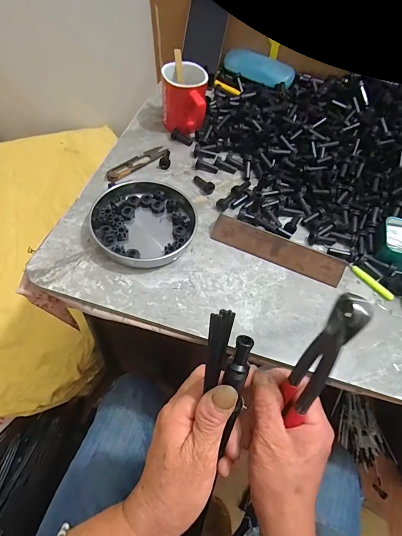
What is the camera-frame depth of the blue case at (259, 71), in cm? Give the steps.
Edges: (224, 57), (293, 80)
Physical span across the view: about 14.5 cm
Span in pixels = sqrt((293 - 224)^2 + (80 - 57)^2) = 73 px
Focal length: about 330 px
Depth = focal length * physical span / span in pixels = 330 * 14.5 / 73 = 65.5 cm
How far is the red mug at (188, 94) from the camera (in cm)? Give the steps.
Edges: (186, 61), (186, 135)
Physical span across the view: about 12.5 cm
Span in pixels = 135 - 61 = 74 px
Depth = focal length * physical span / span in pixels = 330 * 12.5 / 74 = 55.7 cm
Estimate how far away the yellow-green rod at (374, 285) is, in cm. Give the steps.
Edges: (350, 265), (392, 300)
Physical span across the view: about 7.3 cm
Span in pixels = sqrt((392 - 350)^2 + (300 - 265)^2) = 55 px
Depth = focal length * physical span / span in pixels = 330 * 7.3 / 55 = 43.8 cm
